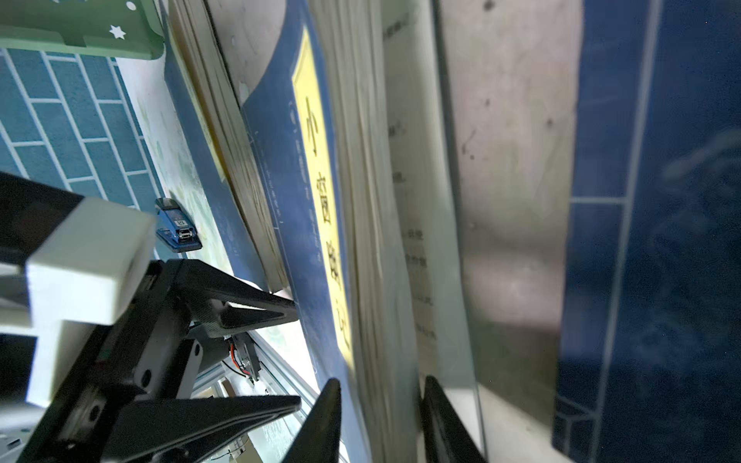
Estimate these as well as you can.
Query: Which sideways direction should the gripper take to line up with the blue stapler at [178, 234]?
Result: Left
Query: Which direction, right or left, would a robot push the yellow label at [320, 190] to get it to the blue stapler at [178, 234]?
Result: Left
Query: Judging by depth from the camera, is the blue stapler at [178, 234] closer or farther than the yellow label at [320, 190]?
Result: Farther
